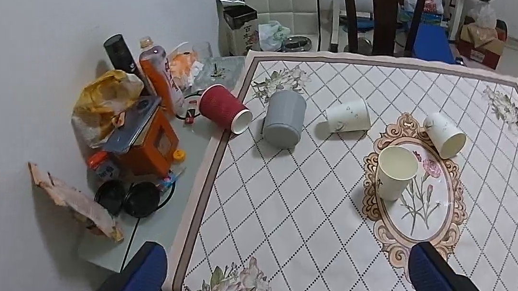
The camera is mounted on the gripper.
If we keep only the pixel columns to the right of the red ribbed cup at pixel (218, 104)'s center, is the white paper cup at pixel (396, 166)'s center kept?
yes
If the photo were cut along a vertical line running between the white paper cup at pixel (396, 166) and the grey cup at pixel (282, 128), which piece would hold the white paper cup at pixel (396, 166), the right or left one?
right
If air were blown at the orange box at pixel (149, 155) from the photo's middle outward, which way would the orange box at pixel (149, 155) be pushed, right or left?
left
